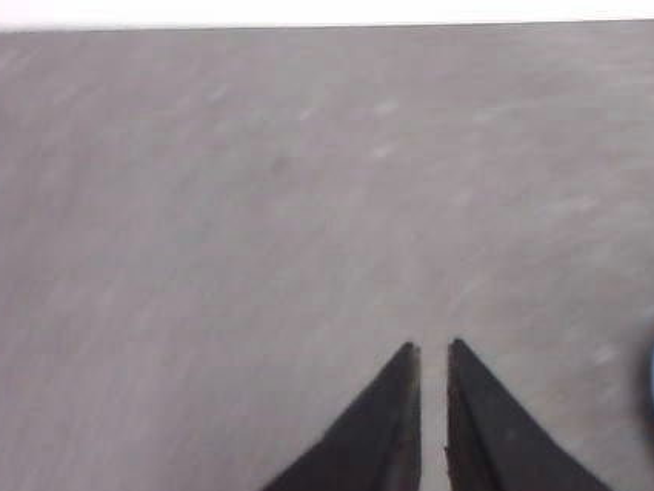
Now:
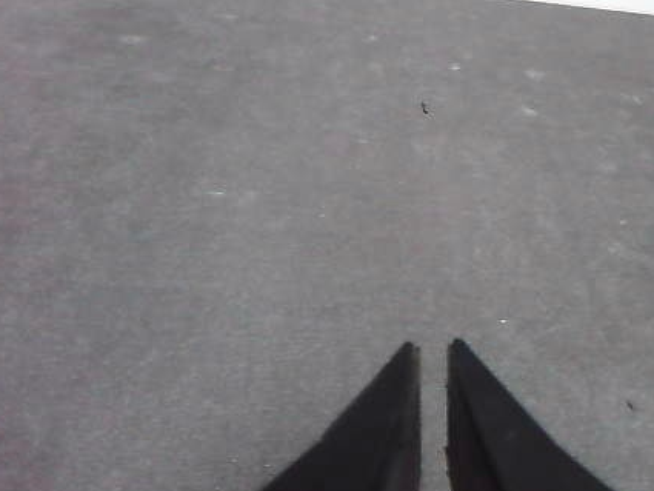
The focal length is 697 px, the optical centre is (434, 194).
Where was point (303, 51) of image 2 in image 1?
[148, 121]
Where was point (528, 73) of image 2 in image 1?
[379, 108]
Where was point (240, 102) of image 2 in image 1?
[86, 193]
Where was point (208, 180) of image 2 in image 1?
[62, 291]
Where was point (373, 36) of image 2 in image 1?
[219, 91]
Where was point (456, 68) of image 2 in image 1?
[307, 115]
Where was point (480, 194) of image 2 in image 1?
[343, 252]
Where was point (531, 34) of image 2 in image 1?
[379, 64]
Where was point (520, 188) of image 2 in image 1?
[381, 237]
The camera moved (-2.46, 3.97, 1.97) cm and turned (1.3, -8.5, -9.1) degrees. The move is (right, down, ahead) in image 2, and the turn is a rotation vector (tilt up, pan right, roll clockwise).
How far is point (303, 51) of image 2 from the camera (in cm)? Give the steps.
Same point in image 1: (148, 121)
Lens distortion: small
Without the rotation = (148, 121) rotated by (-1.3, 8.5, 9.1) degrees = (276, 106)
Parallax in y = 106 - 51 = 55 px
Pixels from centre = 106 - 194 = -88 px
Depth = (focal length * move down - pixels from centre * move ahead) / parallax = (697 * 3.97 - (-88) * 1.97) / 55 = (2767.09 - (-173.36)) / 55 = 2940.45 / 55 = 53.5 cm
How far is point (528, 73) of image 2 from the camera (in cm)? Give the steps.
Same point in image 1: (379, 108)
Lens distortion: small
Without the rotation = (379, 108) rotated by (-1.3, 8.5, 9.1) degrees = (495, 125)
Parallax in y = 125 - 73 = 52 px
Pixels from centre = 125 - 194 = -69 px
Depth = (focal length * move down - pixels from centre * move ahead) / parallax = (697 * 3.97 - (-69) * 1.97) / 52 = (2767.09 - (-135.93)) / 52 = 2903.02 / 52 = 55.8 cm
